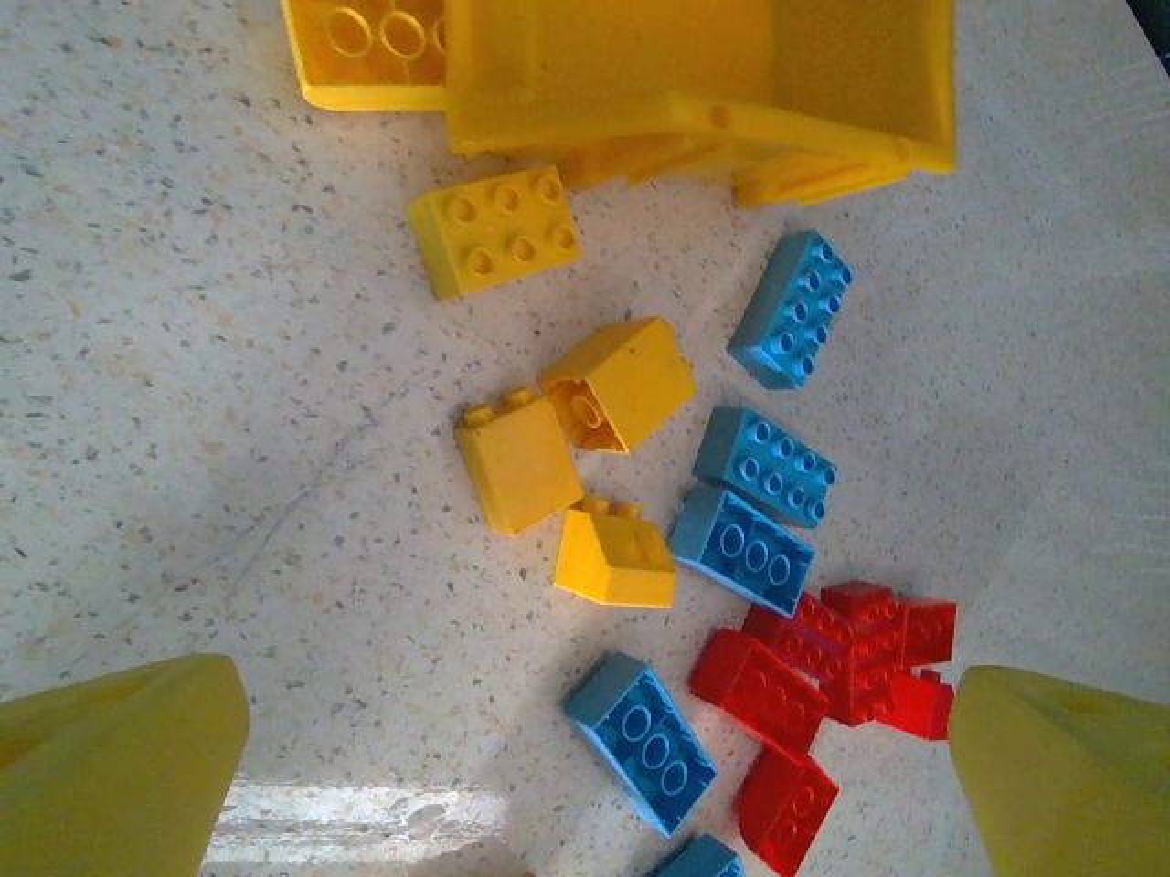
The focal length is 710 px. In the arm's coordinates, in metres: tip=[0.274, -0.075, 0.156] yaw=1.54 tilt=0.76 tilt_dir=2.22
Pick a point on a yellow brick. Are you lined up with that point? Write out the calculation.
Yellow brick: pixel (494, 229)
Spot straight below the gripper: (306, 543)
Offset right in the picture ≈ 0.051 m
Offset up in the picture ≈ 0.097 m
Picture right, in the arm's axes = (cos(yaw), sin(yaw)) = (cos(1.54), sin(1.54)) = (0.031, 1.000)
Picture up, in the arm's axes = (-sin(yaw), cos(yaw)) = (-1.000, 0.031)
Move = offset right × picture right + offset up × picture up = 0.051 × (0.031, 1.000) + 0.097 × (-1.000, 0.031) = (-0.095, 0.054) m
New position = tip + move = (0.274, -0.075) + (-0.095, 0.054) = (0.179, -0.021) m
Distance to move = √((-0.095)² + 0.054²) = 0.109 m
Lined up (within 0.02 m)? 0.109 ≥ 0.02, so no
